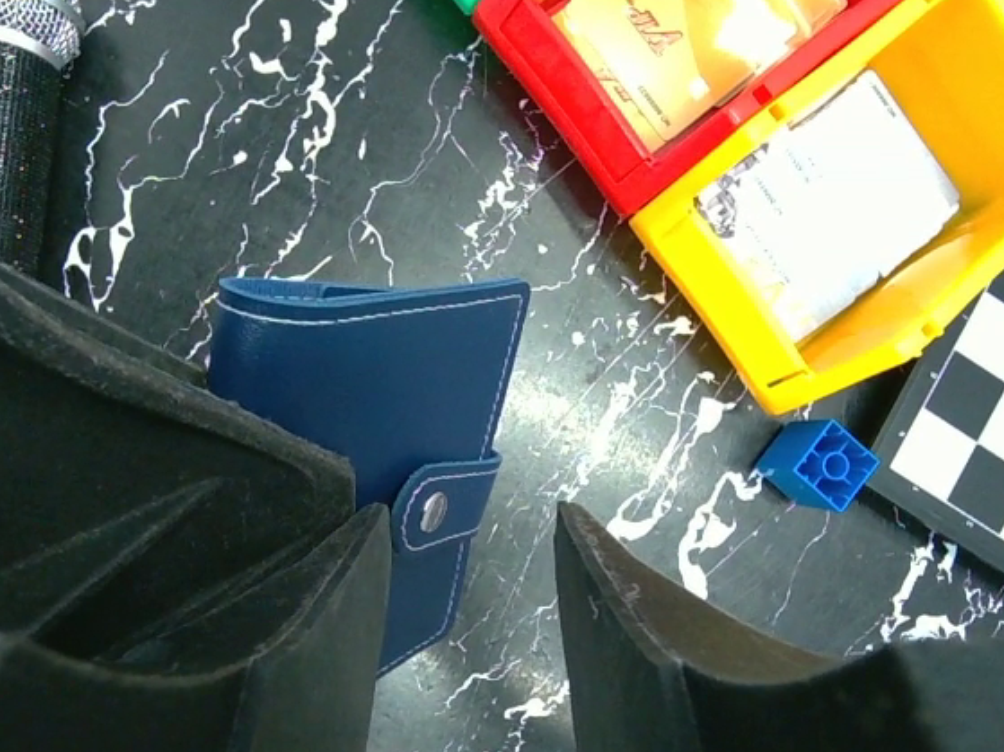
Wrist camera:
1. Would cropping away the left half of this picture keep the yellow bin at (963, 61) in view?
Yes.
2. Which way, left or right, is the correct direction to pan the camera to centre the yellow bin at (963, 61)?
Right.
